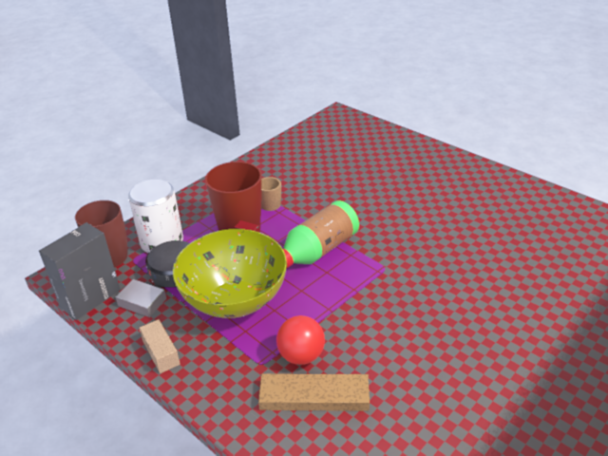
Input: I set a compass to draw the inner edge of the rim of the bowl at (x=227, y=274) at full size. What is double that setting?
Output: 165 mm
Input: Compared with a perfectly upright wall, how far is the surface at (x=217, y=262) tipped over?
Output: 40°
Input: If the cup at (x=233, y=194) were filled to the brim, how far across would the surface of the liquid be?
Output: 88 mm
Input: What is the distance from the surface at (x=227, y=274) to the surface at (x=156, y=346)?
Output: 180 mm
